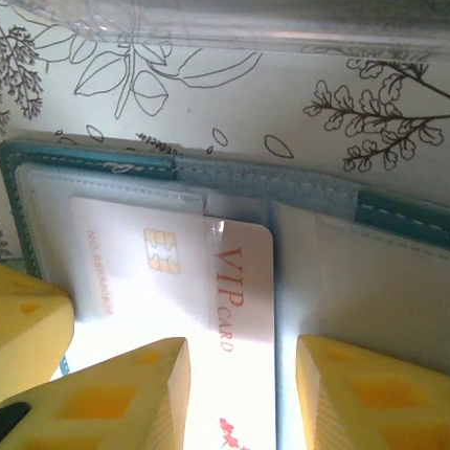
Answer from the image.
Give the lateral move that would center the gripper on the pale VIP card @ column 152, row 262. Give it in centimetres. left: 2.3 centimetres
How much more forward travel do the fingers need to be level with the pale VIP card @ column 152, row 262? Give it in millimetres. approx. 16 millimetres
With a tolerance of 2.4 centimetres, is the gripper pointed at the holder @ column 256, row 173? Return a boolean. false
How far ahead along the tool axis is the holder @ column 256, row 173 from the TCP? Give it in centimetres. approx. 1.2 centimetres
